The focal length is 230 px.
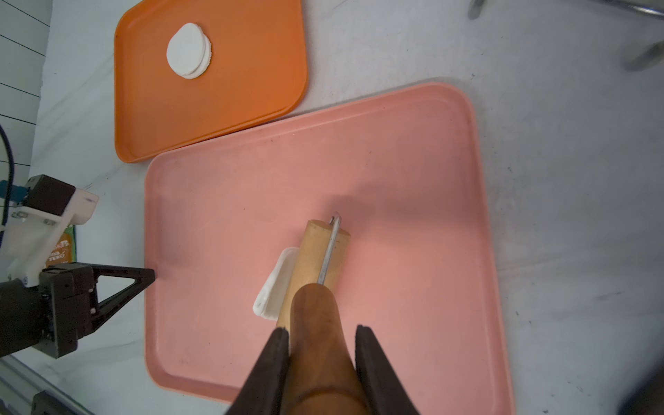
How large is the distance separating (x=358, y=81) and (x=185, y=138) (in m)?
0.228

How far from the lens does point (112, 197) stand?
0.343 meters

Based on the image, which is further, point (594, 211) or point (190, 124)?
point (190, 124)

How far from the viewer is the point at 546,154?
17.5cm

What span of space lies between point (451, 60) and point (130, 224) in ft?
1.398

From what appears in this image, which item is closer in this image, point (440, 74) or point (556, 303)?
point (556, 303)

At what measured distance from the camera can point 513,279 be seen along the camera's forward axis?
0.177m

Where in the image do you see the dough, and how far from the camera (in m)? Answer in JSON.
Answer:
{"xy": [276, 283], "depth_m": 0.201}

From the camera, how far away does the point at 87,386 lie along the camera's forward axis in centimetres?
33.4

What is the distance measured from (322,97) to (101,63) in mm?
407

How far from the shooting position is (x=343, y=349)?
76mm

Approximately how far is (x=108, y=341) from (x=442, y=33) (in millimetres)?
531

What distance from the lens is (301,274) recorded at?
17.2cm

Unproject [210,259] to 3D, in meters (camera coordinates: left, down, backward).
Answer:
(0.134, 0.057, -0.274)

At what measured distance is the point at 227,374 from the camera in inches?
10.07

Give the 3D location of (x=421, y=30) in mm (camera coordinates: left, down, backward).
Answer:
(-90, -151, -211)

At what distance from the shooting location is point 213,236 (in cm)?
27.4

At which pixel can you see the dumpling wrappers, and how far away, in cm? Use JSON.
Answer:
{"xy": [188, 50], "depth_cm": 29.7}

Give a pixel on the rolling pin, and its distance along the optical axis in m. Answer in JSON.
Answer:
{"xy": [316, 258], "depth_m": 0.170}

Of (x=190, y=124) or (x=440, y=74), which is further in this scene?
(x=190, y=124)
